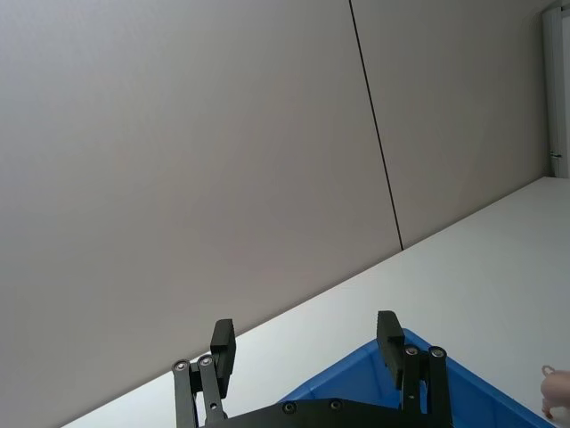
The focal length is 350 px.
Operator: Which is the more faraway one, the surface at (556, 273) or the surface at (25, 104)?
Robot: the surface at (556, 273)
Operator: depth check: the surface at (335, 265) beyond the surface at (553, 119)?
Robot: no
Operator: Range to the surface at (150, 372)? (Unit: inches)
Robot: ~20.6 inches
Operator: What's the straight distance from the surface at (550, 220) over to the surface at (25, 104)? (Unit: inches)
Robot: ~33.1 inches
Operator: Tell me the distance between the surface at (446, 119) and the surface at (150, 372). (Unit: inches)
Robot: ~26.5 inches
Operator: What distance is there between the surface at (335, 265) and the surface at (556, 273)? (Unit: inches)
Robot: ~12.9 inches
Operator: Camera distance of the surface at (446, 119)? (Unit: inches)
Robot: ~26.2 inches
